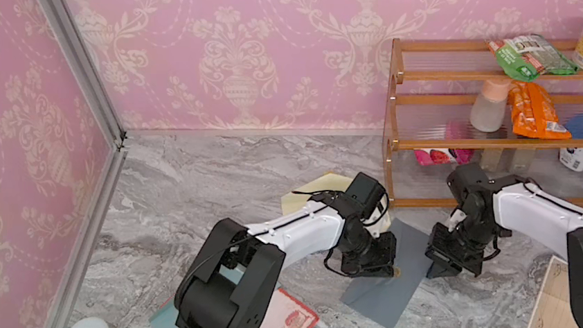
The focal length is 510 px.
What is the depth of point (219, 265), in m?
0.59
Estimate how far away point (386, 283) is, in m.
0.97
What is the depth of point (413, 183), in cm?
113.7
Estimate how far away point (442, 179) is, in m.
1.14
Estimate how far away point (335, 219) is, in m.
0.73
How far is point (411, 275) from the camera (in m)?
0.99
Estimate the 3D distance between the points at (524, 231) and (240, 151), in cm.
70.1
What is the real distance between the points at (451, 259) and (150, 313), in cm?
55.2
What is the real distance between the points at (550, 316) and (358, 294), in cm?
35.1
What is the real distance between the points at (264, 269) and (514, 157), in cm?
71.5
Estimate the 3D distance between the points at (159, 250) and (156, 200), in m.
0.13
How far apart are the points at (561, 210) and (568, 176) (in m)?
0.57
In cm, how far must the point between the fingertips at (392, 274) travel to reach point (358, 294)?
7.8
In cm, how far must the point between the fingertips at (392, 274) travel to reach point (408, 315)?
8.4
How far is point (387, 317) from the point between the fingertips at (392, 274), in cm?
8.5
